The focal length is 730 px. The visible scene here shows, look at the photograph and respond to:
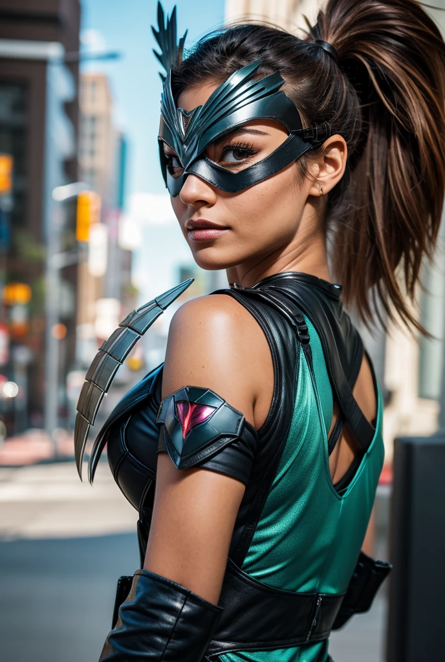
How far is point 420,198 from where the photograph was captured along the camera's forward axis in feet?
5.09

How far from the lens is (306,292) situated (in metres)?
1.24

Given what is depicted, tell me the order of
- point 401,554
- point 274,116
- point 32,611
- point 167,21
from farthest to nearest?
1. point 32,611
2. point 401,554
3. point 167,21
4. point 274,116

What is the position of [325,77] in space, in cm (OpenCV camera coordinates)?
(19, -46, 133)

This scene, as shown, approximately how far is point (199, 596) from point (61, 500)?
9.16 meters

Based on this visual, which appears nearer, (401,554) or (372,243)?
(372,243)

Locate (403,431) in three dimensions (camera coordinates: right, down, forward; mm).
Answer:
(1906, 1057, 7656)

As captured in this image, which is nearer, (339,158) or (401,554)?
(339,158)

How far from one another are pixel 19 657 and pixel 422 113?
3790 mm

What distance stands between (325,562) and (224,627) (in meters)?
0.22

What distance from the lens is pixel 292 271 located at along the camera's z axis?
51.3 inches

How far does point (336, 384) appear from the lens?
1.20 metres

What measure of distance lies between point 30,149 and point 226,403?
138 ft

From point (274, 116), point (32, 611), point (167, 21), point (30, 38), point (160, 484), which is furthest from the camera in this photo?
point (30, 38)

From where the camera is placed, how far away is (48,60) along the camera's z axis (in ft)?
126

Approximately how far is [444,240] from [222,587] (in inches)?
119

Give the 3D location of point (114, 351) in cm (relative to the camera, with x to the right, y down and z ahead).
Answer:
(-19, 3, 125)

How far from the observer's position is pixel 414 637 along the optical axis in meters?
2.33

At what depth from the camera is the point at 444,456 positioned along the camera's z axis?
93.2 inches

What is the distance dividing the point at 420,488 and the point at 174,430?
5.15 feet

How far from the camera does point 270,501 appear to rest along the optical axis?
1086 mm

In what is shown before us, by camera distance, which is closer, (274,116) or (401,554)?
(274,116)

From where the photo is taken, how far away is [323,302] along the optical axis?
126cm
